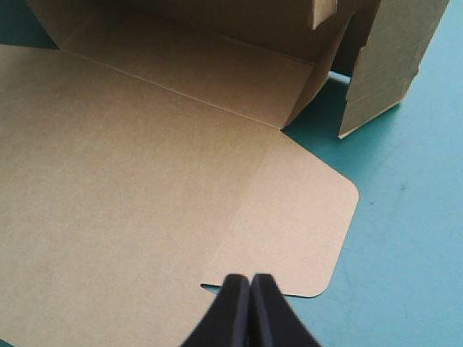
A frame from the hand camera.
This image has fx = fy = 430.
Q1. Which way should the end effector shift to line up with the lid at (122,176), left or right?
A1. Left

Q2. The lid at (122,176) is how far from the camera? Use millimeters.
A2. 416 mm

